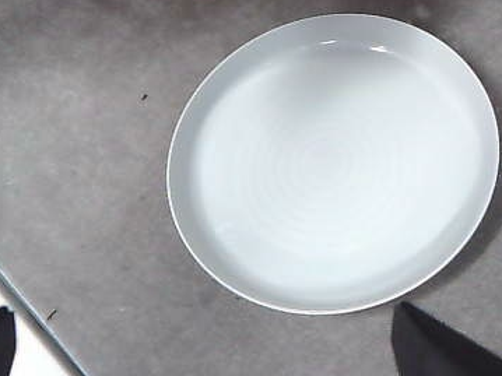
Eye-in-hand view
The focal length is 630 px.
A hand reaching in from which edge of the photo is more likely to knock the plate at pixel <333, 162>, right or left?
Right

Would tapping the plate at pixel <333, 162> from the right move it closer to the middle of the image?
Yes

